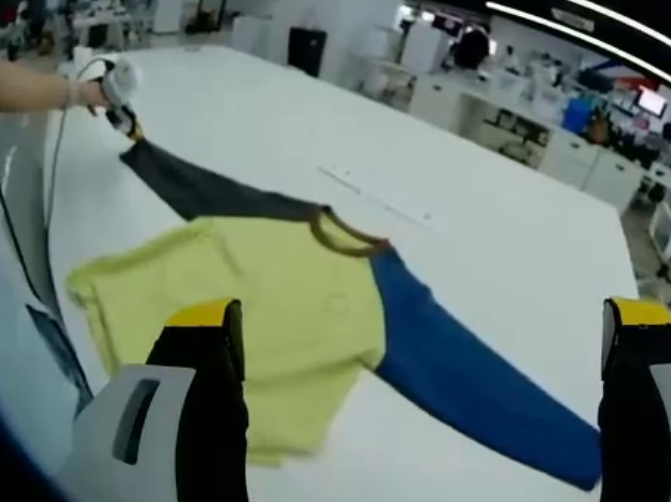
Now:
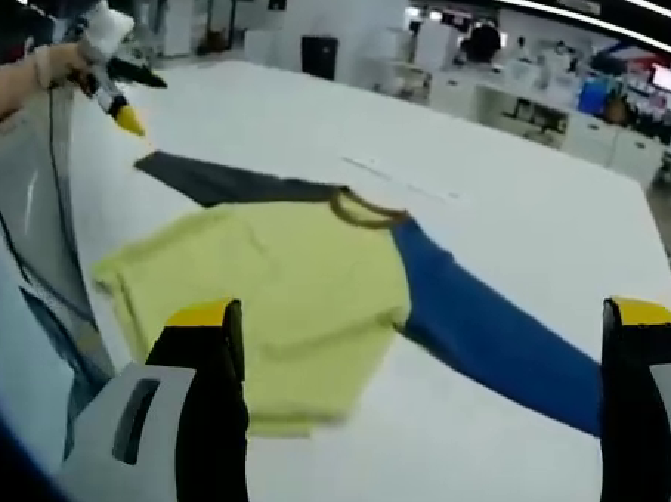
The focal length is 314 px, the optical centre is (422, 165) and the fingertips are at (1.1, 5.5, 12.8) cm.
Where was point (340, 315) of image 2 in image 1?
[314, 350]
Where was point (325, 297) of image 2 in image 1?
[301, 330]
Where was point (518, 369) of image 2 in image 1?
[489, 414]
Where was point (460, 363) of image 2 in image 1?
[432, 407]
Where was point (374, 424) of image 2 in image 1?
[346, 458]
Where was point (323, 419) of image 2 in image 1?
[293, 452]
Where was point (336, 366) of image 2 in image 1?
[308, 403]
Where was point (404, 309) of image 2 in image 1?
[378, 350]
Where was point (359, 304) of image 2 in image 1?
[334, 340]
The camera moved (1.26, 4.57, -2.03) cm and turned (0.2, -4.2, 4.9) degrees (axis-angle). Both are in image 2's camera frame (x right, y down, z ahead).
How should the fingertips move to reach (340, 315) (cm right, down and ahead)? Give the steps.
Match in image 1: (314, 350)
Lens distortion: too large to triangulate
Depth ≈ 30.3 cm
Right of the camera ≈ -8.8 cm
Down from the camera ≈ 16.2 cm
Offset = (right, down, depth) − fingertips = (-8.8, 16.2, 30.3) − (1.1, 5.5, 12.8) = (-9.9, 10.7, 17.5) cm
If I closed now, would that point be between the fingertips? no
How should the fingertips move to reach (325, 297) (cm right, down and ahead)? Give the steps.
Match in image 1: (301, 330)
Lens distortion: too large to triangulate
Depth ≈ 32.2 cm
Right of the camera ≈ -11.0 cm
Down from the camera ≈ 15.0 cm
Offset = (right, down, depth) − fingertips = (-11.0, 15.0, 32.2) − (1.1, 5.5, 12.8) = (-12.1, 9.5, 19.4) cm
If I closed now, would that point be between the fingertips? no
